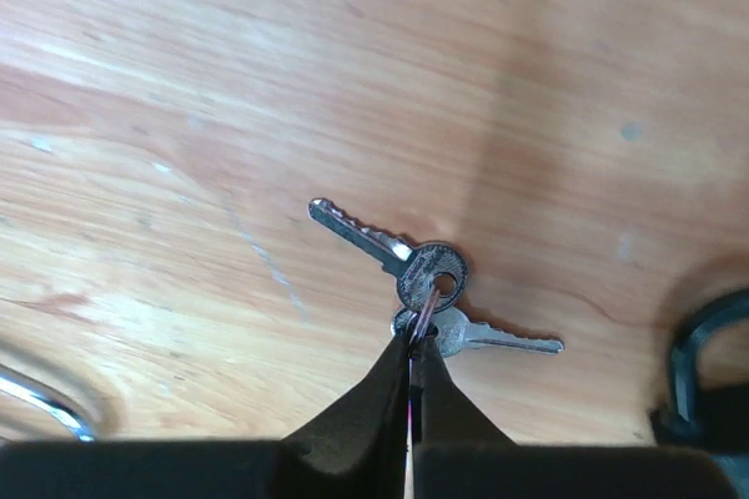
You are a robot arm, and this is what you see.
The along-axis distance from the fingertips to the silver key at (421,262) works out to 0.011 metres.
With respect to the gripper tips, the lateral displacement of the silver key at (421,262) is 0.002 metres right.
